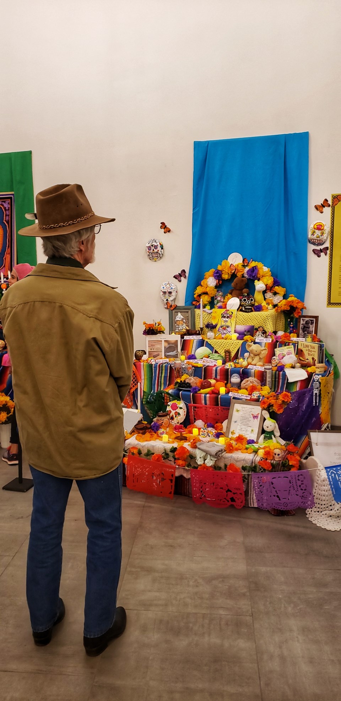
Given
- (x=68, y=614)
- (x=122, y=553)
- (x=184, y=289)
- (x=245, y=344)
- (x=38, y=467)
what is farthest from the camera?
(x=184, y=289)

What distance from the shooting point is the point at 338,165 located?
392 centimetres

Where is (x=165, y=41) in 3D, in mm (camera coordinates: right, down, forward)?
(-48, -2886, 4160)

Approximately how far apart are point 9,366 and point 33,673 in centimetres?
227

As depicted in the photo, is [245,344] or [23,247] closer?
[245,344]

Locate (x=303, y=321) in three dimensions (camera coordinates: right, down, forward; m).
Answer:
(1.19, -0.26, 3.98)

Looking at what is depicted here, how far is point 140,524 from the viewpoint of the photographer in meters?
2.48

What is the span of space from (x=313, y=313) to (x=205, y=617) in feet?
9.73

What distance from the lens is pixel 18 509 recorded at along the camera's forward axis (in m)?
2.66

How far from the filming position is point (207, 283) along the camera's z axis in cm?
419

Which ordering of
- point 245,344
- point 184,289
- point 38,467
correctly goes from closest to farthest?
point 38,467 < point 245,344 < point 184,289

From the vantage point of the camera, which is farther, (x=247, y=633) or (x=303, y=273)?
(x=303, y=273)

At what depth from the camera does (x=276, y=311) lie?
3.92 meters

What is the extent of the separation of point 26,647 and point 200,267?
11.1 ft

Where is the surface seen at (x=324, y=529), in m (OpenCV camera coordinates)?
(0.84, 0.98, 2.44)

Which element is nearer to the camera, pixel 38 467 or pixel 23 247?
pixel 38 467

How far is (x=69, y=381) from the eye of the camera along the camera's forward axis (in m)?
1.36

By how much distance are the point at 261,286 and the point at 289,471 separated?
1.89 m

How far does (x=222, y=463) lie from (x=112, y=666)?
1344mm

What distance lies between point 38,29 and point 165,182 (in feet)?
6.53

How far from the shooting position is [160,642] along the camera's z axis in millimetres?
1662

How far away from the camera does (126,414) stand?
3.18 metres

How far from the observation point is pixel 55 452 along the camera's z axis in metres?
1.41
